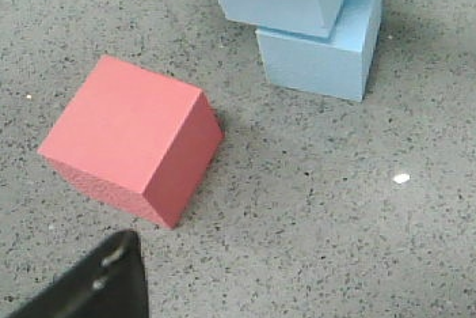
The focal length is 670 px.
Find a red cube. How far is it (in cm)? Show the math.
Pixel: (136, 139)
Edges: (69, 104), (204, 172)
Size in pixels = √((204 - 69)² + (172 - 104)²) = 151 px
True size ≈ 8.1 cm
Depth = focal length · true size / size in pixels = 670 · 8.1 / 151 = 35.9 cm
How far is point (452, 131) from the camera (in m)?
0.394
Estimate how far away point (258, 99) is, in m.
0.409
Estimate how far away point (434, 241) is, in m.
0.364
